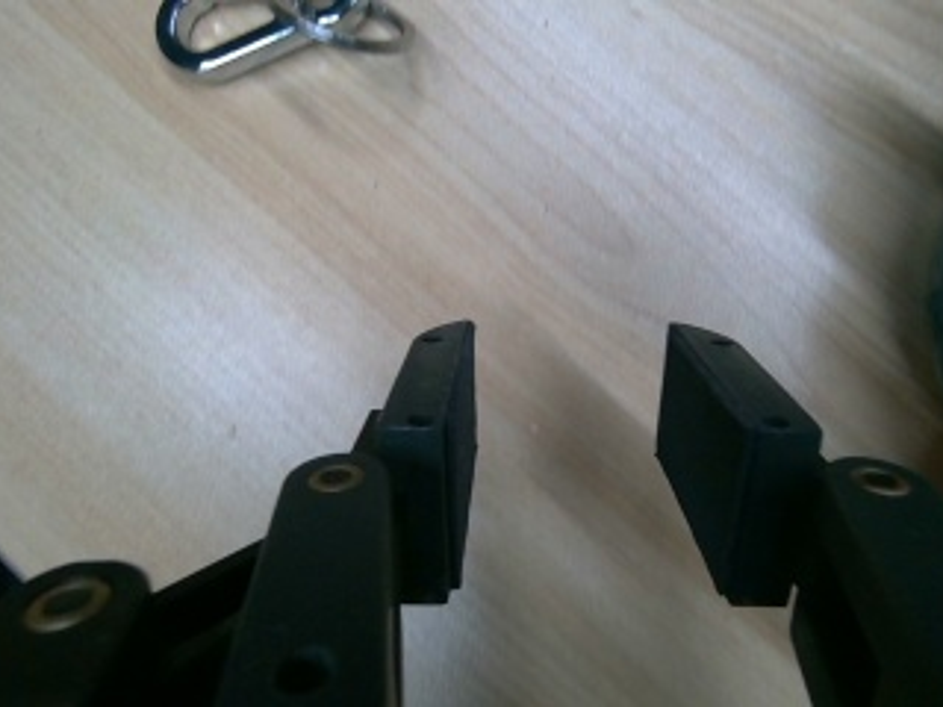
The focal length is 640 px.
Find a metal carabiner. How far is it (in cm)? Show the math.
Pixel: (287, 30)
Opposite edges: (160, 41), (408, 41)
Apparent span = 408 - 160 = 248 px
True span ~ 5.4 cm
Depth = focal length * true span / apparent span = 640 * 5.4 / 248 = 13.9 cm
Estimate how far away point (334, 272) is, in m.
0.14
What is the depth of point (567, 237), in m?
0.13
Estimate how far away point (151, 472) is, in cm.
13.4
